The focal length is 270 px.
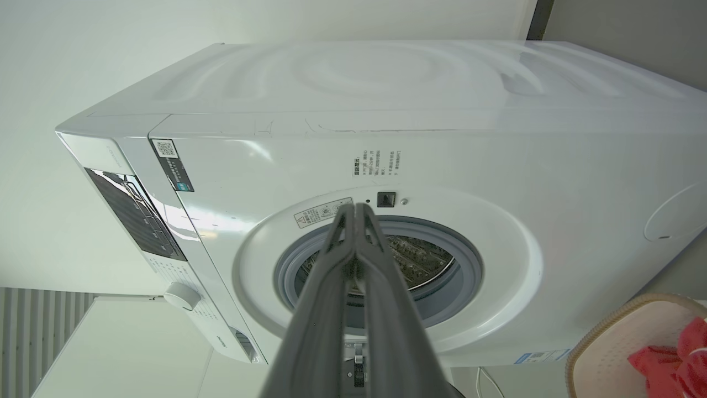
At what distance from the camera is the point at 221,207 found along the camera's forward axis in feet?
1.067

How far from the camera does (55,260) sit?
118.9 centimetres

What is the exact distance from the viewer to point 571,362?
46.3cm

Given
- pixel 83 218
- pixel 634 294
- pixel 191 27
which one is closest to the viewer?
pixel 634 294

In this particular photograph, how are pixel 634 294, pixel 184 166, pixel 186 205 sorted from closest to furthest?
pixel 184 166, pixel 186 205, pixel 634 294

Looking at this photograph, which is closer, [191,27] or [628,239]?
[628,239]

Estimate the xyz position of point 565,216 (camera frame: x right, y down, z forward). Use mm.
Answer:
(264, 25, 334)

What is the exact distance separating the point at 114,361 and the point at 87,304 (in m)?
0.463

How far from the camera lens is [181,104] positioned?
12.95 inches

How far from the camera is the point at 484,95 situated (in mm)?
340

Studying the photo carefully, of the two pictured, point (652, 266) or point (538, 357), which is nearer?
point (652, 266)

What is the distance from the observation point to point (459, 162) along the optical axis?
28.4 cm

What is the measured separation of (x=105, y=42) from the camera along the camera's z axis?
2.313ft

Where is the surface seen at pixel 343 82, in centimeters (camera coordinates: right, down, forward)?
(-1.3, -16.4, 39.2)

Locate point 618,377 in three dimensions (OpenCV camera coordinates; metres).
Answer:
(0.465, 0.318, 0.448)

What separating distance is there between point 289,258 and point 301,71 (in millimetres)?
300

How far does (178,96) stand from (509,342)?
0.737 m

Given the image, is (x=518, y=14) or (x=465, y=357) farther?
(x=518, y=14)

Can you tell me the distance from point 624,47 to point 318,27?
27.01 inches

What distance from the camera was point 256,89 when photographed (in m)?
0.365

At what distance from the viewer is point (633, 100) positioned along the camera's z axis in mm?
332

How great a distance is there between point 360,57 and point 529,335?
0.649m

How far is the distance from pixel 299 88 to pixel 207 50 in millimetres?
371
